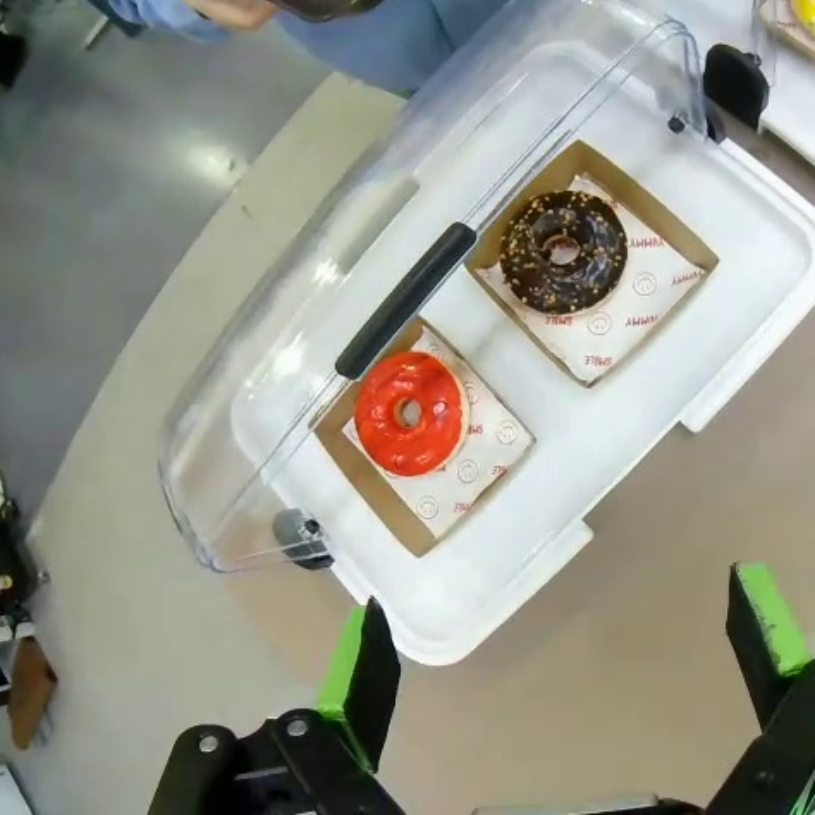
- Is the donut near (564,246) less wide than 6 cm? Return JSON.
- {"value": false}
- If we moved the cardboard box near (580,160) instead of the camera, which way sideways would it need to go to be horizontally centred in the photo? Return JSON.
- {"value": "left"}
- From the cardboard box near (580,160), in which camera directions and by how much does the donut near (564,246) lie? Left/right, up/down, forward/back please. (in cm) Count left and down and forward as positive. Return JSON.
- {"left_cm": 1.6, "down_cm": 7.5, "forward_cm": -1.6}
